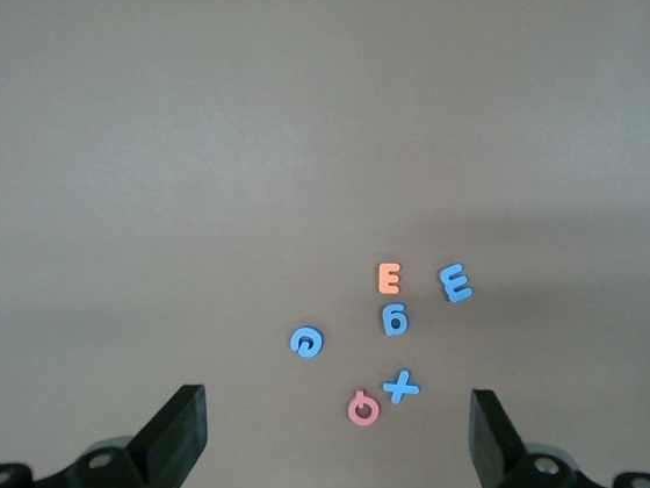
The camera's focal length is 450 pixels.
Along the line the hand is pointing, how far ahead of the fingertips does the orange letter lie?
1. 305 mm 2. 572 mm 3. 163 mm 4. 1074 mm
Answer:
1.
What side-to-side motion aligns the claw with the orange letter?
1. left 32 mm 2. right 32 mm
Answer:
2.
